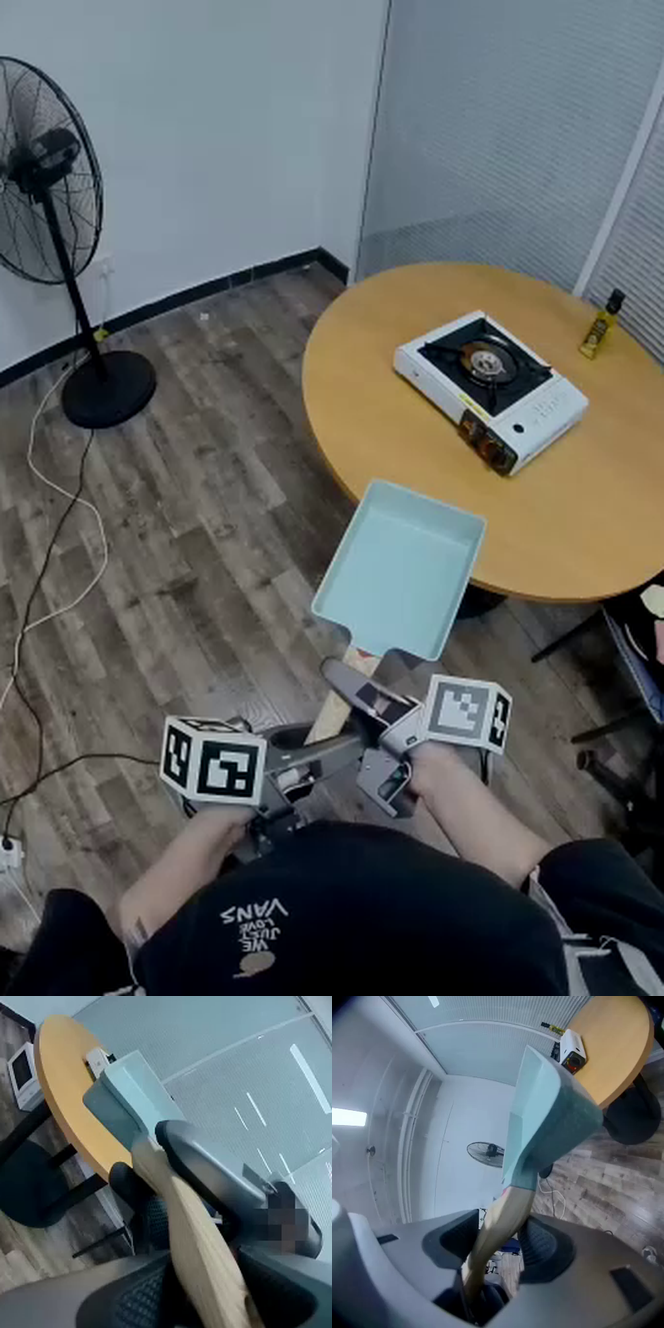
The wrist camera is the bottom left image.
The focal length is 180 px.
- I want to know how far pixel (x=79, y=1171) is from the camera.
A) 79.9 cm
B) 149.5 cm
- B
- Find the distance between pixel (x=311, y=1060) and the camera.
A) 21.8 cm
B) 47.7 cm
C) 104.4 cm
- C
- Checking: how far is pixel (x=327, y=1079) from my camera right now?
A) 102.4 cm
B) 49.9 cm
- A
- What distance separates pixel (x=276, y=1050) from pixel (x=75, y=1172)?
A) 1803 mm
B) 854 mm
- A
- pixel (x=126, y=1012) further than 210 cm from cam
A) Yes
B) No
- B
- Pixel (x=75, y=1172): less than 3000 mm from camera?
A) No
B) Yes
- B
